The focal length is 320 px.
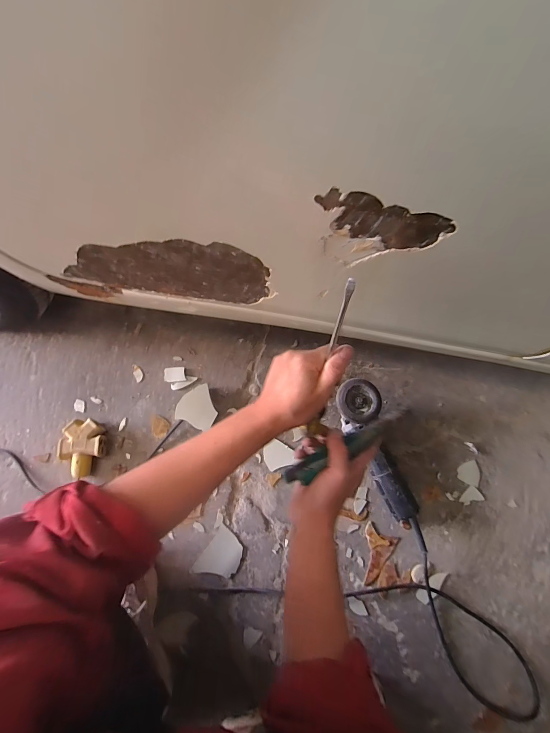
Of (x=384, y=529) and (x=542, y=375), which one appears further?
(x=542, y=375)

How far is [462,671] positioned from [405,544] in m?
0.215

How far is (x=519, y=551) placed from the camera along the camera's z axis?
2.100ft

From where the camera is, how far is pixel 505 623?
60.2 cm

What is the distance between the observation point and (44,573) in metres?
0.232

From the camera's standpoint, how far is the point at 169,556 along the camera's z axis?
62.0 centimetres

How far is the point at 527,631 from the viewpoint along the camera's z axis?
607 mm

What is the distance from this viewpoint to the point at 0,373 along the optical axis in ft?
2.459

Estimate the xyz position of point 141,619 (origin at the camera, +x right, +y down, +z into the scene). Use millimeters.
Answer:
(-220, 418, 531)

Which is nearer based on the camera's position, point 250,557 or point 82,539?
point 82,539

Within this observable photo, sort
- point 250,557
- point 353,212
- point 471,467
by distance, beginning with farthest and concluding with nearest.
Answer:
point 471,467 → point 250,557 → point 353,212

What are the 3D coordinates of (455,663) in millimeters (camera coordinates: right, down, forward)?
(328, 539, 582)

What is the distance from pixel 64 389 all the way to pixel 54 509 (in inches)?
21.52

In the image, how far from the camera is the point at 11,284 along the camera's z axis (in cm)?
56.4

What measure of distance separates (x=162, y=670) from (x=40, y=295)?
2.349 ft

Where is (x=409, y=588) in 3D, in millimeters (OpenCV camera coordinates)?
(261, 431, 622)

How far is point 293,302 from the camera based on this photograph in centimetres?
79.6

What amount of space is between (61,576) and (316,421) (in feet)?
0.924

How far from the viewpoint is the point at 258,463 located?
0.688 meters

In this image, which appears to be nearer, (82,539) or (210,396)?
(82,539)

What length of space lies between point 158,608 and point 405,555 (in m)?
0.483

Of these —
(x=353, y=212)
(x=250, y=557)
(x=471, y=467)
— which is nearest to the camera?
(x=353, y=212)

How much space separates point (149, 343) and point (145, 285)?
14.17 inches
